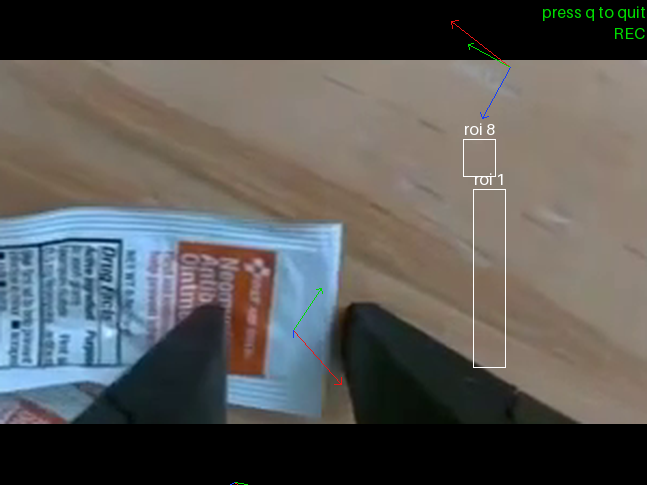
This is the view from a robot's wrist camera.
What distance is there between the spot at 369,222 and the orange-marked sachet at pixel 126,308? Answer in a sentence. The 3D distance between the spot at 369,222 and the orange-marked sachet at pixel 126,308 comes to 4 cm.
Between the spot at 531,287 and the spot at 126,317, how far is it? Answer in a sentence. A straight line from the spot at 126,317 to the spot at 531,287 would be 6 cm long.
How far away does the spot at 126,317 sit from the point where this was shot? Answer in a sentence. Looking through the camera, the spot at 126,317 is about 9 cm away.
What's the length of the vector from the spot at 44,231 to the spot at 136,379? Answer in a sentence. The segment joining the spot at 44,231 and the spot at 136,379 has a length of 3 cm.
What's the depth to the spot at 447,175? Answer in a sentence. The camera is separated from the spot at 447,175 by 9 cm.
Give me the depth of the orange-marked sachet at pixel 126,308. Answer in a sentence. The orange-marked sachet at pixel 126,308 is at a depth of 9 cm.
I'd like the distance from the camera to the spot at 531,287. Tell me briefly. The spot at 531,287 is at a depth of 10 cm.
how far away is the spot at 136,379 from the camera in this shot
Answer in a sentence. From the viewpoint of this photo, the spot at 136,379 is 8 cm away.
